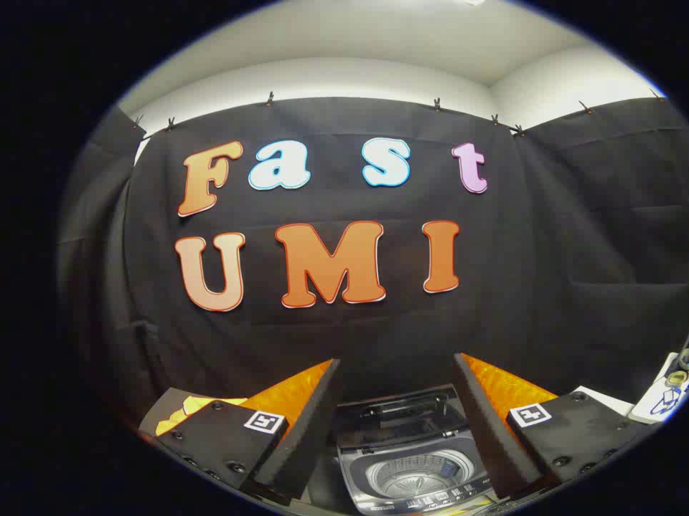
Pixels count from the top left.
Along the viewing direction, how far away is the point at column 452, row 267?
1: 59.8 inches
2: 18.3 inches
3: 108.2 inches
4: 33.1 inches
4
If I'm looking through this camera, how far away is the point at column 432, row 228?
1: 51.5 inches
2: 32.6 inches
2
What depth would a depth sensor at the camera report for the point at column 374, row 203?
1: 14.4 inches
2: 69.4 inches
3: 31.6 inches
3
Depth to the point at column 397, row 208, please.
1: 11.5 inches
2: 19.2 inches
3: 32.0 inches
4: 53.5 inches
3
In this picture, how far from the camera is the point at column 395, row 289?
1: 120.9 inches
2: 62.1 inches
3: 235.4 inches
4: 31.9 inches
4
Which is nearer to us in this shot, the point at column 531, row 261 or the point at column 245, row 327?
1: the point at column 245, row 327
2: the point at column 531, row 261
1
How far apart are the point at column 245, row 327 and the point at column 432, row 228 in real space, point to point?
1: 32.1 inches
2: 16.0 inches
1
